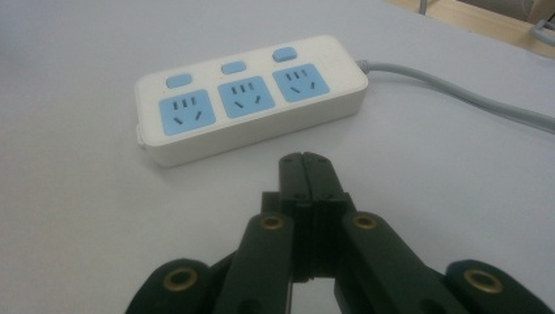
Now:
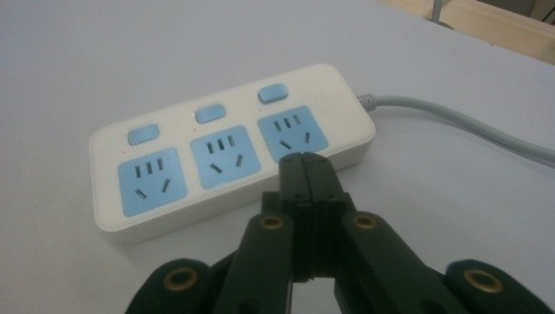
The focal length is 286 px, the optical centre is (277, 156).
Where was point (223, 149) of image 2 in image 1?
[244, 92]
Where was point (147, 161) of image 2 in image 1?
[182, 98]
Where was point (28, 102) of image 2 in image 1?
[76, 65]
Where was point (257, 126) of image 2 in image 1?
[272, 76]
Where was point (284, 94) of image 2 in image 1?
[294, 55]
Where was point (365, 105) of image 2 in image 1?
[361, 67]
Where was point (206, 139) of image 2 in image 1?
[230, 84]
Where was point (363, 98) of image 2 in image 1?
[359, 62]
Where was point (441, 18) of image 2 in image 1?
[428, 13]
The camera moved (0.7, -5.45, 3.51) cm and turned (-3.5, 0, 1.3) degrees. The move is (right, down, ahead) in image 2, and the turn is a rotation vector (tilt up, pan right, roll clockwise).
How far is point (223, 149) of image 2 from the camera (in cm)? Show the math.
Same point in image 1: (244, 92)
Lens distortion: small
Corrected for the turn = (244, 92) rotated by (3.5, 0, -1.3) degrees = (242, 74)
Parallax in y = 74 - 149 = -75 px
Pixels from centre = 74 - 156 = -82 px
Depth = (focal length * move down - pixels from centre * move ahead) / parallax = (286 * (-5.45) - (-82) * 3.51) / (-75) = (-1558.7 - (-287.82)) / (-75) = -1270.88 / (-75) = 16.9 cm
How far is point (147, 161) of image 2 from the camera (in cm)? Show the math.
Same point in image 1: (182, 98)
Lens distortion: small
Corrected for the turn = (182, 98) rotated by (3.5, 0, -1.3) degrees = (179, 82)
Parallax in y = 82 - 161 = -79 px
Pixels from centre = 82 - 156 = -74 px
Depth = (focal length * move down - pixels from centre * move ahead) / parallax = (286 * (-5.45) - (-74) * 3.51) / (-79) = (-1558.7 - (-259.74)) / (-79) = -1298.96 / (-79) = 16.4 cm
